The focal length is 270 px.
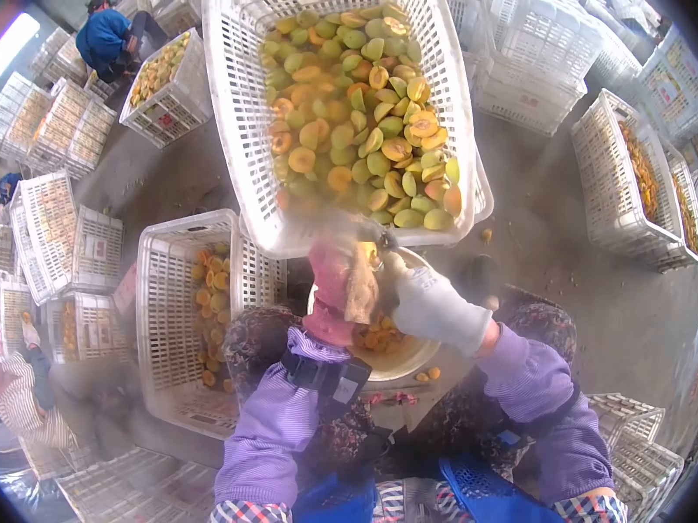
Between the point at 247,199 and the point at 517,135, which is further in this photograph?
the point at 517,135

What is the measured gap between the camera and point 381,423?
2.245 ft

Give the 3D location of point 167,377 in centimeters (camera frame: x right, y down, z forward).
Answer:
(-52.0, 33.4, 58.5)

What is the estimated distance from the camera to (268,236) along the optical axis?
443 mm

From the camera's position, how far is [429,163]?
40.8 cm

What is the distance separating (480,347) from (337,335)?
151 mm

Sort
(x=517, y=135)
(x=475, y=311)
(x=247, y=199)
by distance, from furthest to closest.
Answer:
(x=517, y=135)
(x=247, y=199)
(x=475, y=311)

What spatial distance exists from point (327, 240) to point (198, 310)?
681 mm

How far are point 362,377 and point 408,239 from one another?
215mm

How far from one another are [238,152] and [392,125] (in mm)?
265

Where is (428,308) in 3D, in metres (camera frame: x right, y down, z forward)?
(0.079, 0.047, 0.258)

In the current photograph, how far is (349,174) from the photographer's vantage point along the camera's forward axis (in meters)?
0.485

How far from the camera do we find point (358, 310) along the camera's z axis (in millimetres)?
270

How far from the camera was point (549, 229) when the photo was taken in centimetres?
69.3

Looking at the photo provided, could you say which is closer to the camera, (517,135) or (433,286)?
(433,286)

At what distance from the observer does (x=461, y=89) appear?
11.39 inches

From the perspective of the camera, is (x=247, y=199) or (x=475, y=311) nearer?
(x=475, y=311)

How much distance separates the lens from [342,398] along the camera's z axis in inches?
10.83

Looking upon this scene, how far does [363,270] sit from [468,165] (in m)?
0.232

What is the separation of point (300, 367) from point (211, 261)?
59.1 centimetres

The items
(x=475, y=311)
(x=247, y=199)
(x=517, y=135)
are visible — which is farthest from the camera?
(x=517, y=135)

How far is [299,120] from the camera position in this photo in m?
0.467

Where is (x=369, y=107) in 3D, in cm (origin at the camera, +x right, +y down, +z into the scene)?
(4.1, -29.4, 44.9)
